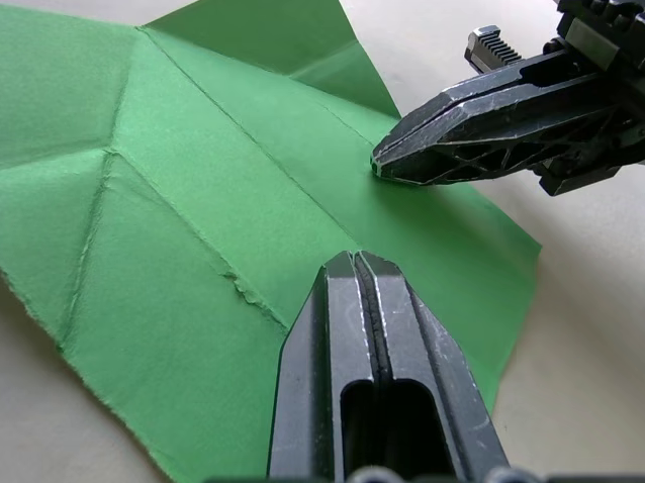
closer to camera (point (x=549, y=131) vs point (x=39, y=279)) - Point (x=39, y=279)
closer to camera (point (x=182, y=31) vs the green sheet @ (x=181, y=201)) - The green sheet @ (x=181, y=201)
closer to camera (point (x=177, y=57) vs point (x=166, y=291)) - Point (x=166, y=291)
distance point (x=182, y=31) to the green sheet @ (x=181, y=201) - 6.7 centimetres
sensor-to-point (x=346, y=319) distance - 6.7 centimetres
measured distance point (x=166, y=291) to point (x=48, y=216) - 2.7 centimetres
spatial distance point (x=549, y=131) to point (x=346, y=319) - 8.8 centimetres
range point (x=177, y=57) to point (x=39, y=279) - 7.9 centimetres
